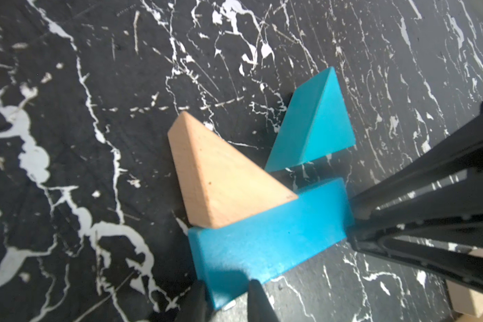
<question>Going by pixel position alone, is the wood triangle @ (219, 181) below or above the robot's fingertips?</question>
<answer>above</answer>
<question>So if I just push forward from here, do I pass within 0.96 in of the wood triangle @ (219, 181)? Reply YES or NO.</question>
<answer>NO</answer>
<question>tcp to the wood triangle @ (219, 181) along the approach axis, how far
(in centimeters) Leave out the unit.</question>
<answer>1.2</answer>
